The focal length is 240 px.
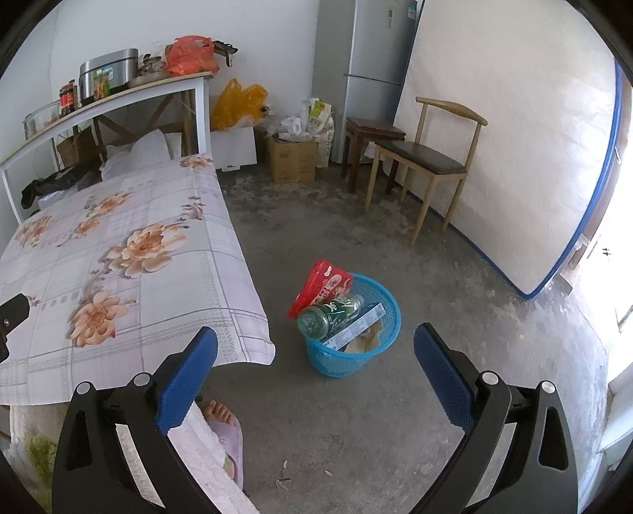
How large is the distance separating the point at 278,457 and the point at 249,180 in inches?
60.48

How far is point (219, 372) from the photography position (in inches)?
24.14

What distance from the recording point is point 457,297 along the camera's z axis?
89.0 centimetres

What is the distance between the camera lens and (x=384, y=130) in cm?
120.3

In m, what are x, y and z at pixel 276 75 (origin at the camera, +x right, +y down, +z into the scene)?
(-0.315, -1.584, 1.613)

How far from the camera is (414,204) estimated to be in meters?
1.473

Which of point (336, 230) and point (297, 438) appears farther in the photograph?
point (336, 230)

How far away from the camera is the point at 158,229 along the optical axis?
0.306 meters

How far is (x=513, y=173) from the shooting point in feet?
2.750

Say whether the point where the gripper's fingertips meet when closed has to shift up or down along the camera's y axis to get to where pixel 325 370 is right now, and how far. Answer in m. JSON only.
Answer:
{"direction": "down", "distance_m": 0.253}

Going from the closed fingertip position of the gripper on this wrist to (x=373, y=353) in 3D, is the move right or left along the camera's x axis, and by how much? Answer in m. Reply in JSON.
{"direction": "right", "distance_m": 0.125}

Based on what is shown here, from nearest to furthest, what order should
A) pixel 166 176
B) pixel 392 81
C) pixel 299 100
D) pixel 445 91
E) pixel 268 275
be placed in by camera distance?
1. pixel 166 176
2. pixel 268 275
3. pixel 445 91
4. pixel 392 81
5. pixel 299 100

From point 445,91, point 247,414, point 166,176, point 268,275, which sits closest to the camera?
point 166,176

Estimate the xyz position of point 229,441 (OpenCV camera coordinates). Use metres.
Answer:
(-0.194, 0.416, 0.424)

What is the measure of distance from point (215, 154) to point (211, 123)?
262mm

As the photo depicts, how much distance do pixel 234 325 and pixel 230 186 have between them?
142.5 cm

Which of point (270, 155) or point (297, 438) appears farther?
point (270, 155)

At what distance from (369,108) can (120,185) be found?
1.696 m

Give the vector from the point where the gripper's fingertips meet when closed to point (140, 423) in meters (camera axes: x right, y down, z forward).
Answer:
(-0.048, 0.008, -0.087)

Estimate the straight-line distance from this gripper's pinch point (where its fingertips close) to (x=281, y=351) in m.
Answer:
0.612

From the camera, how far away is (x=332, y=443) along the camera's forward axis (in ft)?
1.608

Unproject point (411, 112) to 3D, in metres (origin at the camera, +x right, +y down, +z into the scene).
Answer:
(0.677, -1.031, 1.361)

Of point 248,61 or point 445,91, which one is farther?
point 248,61

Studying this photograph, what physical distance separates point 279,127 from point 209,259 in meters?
1.456

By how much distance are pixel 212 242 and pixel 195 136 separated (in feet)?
4.858

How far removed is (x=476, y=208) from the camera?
3.593 feet

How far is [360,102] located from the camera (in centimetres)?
147.6
